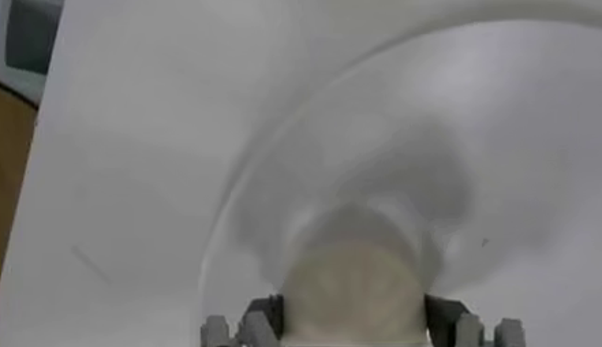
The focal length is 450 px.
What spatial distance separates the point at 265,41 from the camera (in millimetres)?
254

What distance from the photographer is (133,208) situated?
0.842ft

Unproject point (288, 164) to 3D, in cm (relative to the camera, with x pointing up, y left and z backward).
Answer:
(0.4, 0.6, -22.6)

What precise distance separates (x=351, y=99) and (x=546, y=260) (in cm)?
13.0

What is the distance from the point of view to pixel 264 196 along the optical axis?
0.741ft

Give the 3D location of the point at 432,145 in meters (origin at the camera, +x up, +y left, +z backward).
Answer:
(0.014, -0.067, -0.229)

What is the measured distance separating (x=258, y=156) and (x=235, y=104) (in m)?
0.045

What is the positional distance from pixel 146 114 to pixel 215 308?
0.371 ft

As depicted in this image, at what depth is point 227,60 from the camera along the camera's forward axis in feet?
0.839

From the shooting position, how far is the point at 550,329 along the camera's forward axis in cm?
22.0

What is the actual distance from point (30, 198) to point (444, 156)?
22.9cm

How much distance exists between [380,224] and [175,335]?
12.8 centimetres

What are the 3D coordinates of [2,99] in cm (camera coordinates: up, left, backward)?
(17.6, 71.4, -114.7)

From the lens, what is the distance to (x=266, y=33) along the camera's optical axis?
254 millimetres

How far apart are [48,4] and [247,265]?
2.633ft

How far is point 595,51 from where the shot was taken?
0.695ft

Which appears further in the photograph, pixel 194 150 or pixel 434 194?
pixel 194 150

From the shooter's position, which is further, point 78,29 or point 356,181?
point 78,29

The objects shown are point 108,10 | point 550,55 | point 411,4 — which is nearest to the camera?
point 550,55

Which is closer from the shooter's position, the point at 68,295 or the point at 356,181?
the point at 356,181

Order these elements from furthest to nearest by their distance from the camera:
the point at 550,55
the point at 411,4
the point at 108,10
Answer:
1. the point at 108,10
2. the point at 411,4
3. the point at 550,55

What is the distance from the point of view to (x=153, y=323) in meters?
0.251

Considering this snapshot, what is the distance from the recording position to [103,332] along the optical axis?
0.832 feet
